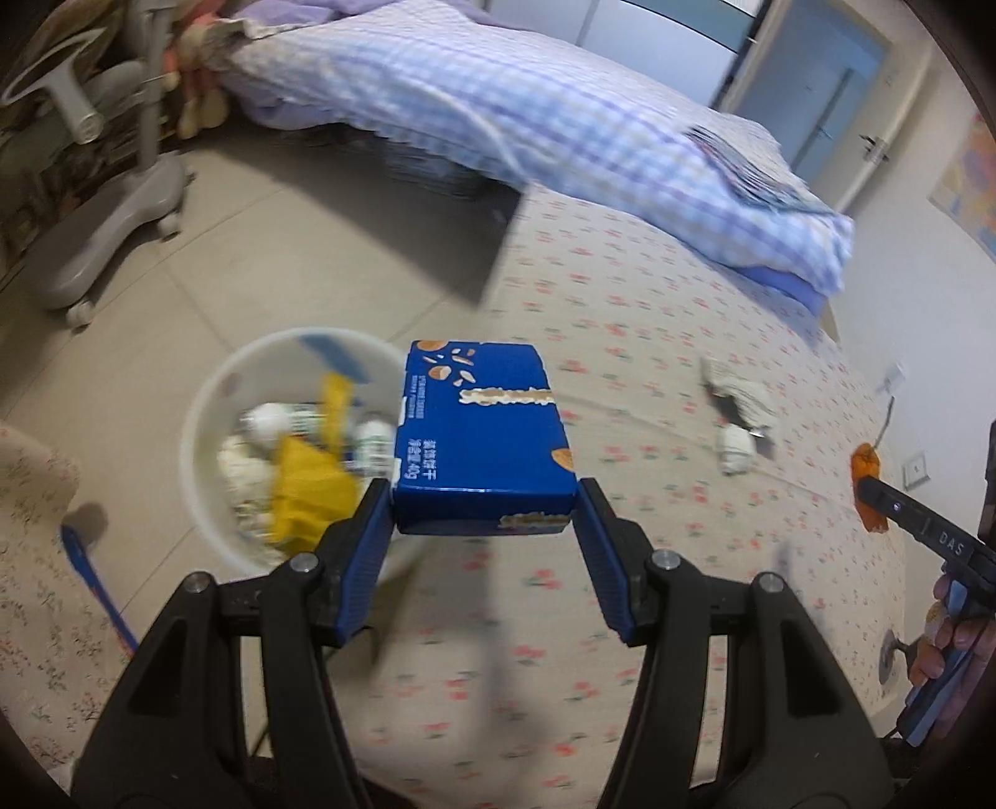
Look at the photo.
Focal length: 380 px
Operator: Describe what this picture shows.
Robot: A black gripper holds a blue snack box over a flower-patterned tablecloth, beside a white bin with items in it, with a checkered bed and an open door in the background.
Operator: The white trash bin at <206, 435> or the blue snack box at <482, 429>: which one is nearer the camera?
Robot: blue snack box
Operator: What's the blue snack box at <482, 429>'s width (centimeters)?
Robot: 5.9
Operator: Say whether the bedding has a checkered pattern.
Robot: Yes, it's checkered.
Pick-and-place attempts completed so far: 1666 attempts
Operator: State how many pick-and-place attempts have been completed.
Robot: 1666 attempts
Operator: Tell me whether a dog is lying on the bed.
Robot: No, there's no dog.
